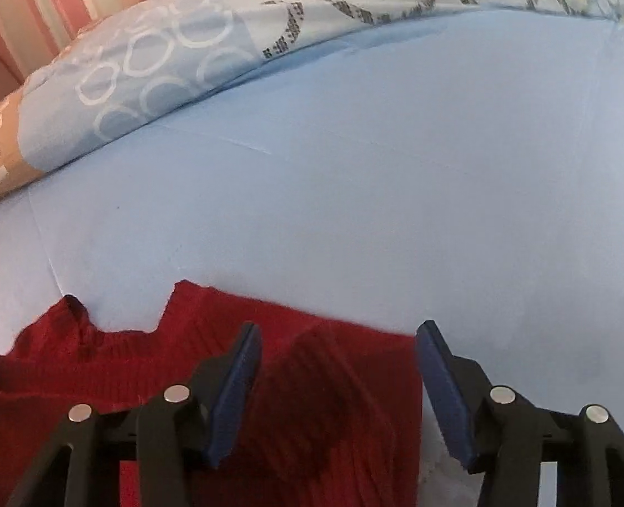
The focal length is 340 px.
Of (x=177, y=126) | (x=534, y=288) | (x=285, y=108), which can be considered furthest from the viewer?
(x=177, y=126)

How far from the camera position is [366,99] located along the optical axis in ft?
1.09

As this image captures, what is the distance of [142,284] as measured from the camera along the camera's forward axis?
0.26 metres

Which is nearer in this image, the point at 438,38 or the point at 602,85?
the point at 602,85

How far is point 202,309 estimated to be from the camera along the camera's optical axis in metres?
0.21

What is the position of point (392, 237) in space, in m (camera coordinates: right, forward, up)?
(0.054, 0.224, 0.011)

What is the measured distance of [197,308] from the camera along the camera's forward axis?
0.22 m

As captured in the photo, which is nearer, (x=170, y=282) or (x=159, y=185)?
(x=170, y=282)

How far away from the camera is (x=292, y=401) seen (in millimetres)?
157

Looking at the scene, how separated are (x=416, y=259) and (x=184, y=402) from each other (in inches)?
6.66

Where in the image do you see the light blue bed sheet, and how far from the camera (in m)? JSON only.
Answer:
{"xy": [445, 177], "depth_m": 0.241}

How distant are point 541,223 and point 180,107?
494 millimetres

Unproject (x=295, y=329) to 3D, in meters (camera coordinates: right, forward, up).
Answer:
(-0.010, 0.194, -0.044)

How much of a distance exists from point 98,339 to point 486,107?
15.62 inches

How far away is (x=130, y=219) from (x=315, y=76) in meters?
0.28

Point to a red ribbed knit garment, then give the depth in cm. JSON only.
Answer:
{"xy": [322, 406], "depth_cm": 15.4}

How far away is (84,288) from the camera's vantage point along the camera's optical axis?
0.28 metres

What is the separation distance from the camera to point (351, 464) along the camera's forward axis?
0.444 ft

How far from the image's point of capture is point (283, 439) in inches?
5.81
